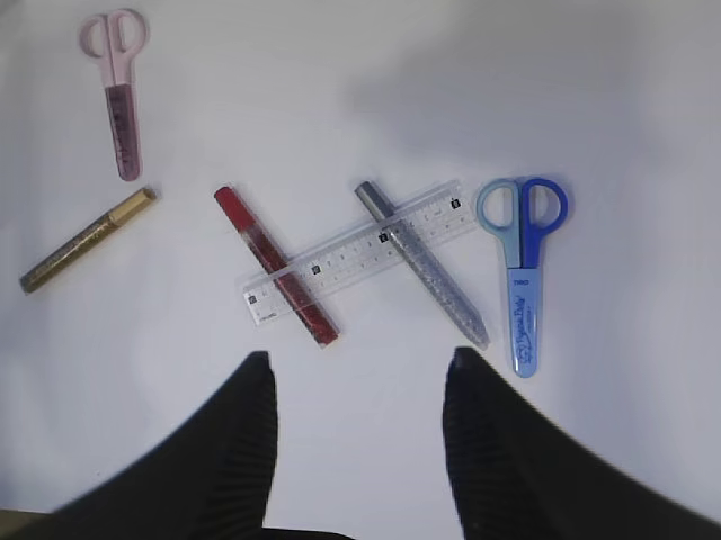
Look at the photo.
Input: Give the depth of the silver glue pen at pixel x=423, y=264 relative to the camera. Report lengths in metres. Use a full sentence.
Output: From the viewpoint of this photo, the silver glue pen at pixel x=423, y=264 is 0.35 m away.
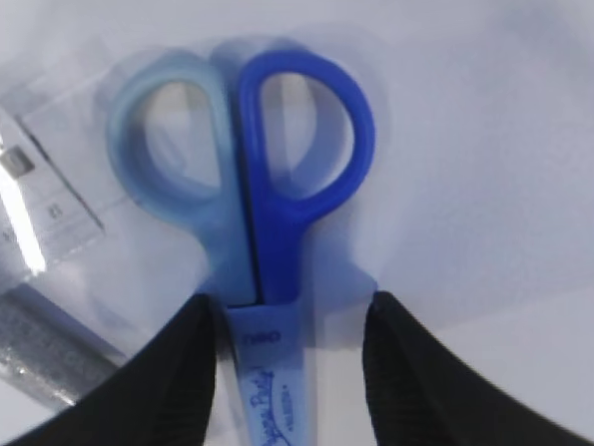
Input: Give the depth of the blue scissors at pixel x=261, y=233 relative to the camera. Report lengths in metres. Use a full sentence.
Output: From the viewpoint of this photo, the blue scissors at pixel x=261, y=233 is 0.10 m away.
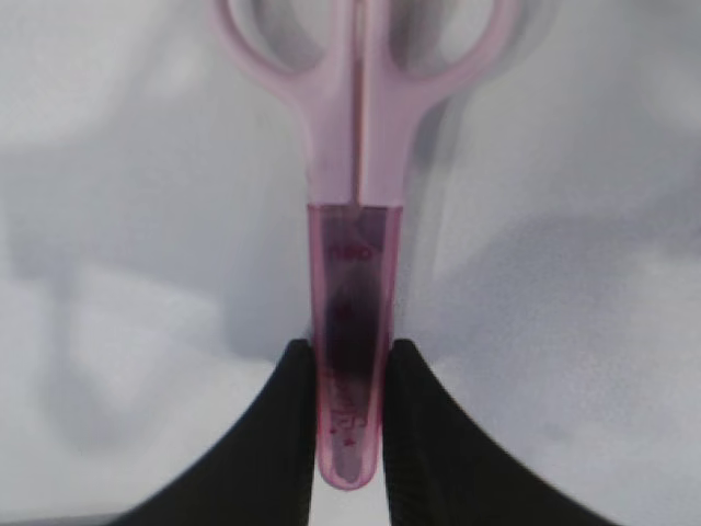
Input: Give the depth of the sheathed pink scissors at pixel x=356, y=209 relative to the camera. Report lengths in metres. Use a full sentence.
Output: From the viewpoint of this photo, the sheathed pink scissors at pixel x=356, y=209 is 0.11 m away.
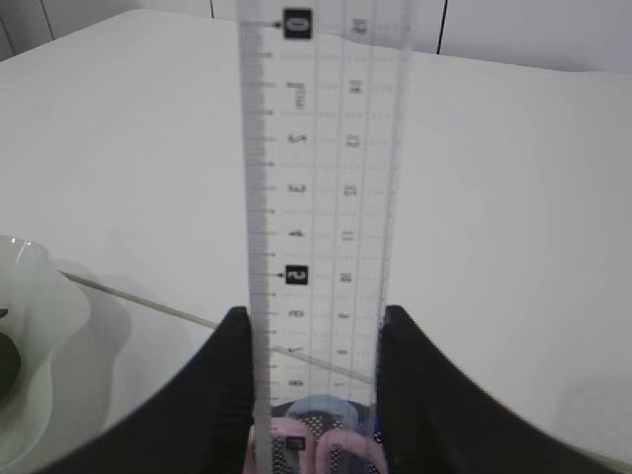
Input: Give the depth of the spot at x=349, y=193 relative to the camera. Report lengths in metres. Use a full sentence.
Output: From the viewpoint of this photo, the spot at x=349, y=193 is 0.10 m away.
